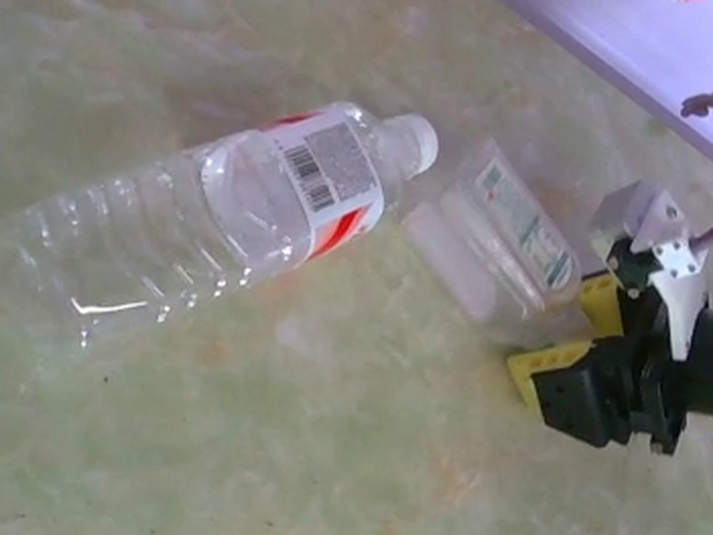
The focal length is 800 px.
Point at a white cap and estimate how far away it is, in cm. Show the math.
Pixel: (409, 129)
Edges: (402, 116), (430, 168)
Apparent size = √((430 − 402)² + (168 − 116)²) = 59 px
Actual size ≈ 3.0 cm
Distance from the camera = focal length × actual size / apparent size = 800 × 3.0 / 59 = 40.7 cm
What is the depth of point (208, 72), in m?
0.397
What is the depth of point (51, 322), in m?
0.314
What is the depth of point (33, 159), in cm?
32.8
